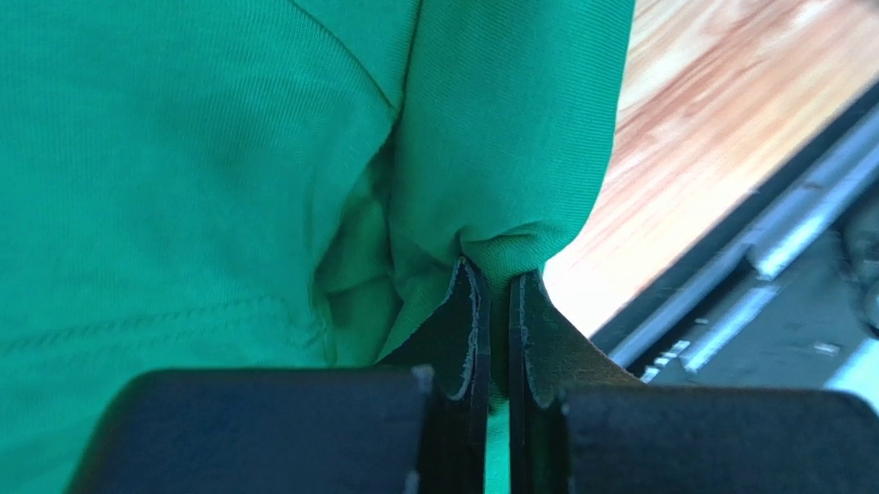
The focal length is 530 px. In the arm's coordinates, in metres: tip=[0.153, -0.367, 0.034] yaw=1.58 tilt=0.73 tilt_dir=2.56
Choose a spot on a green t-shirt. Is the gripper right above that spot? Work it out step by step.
Green t-shirt: pixel (295, 86)
Where the gripper would land: (471, 246)
Offset right in the picture ≈ -0.048 m
Offset up in the picture ≈ 0.051 m
Picture right, in the arm's axes = (cos(yaw), sin(yaw)) = (cos(1.58), sin(1.58)) = (-0.009, 1.000)
Picture up, in the arm's axes = (-sin(yaw), cos(yaw)) = (-1.000, -0.009)
Move = offset right × picture right + offset up × picture up = -0.048 × (-0.009, 1.000) + 0.051 × (-1.000, -0.009) = (-0.051, -0.048) m
Goal = tip + move = (0.153, -0.367) + (-0.051, -0.048) = (0.102, -0.415) m
Length of the move = √((-0.051)² + (-0.048)²) = 0.070 m
Lined up (within 0.02 m)? 0.070 ≥ 0.02, so no
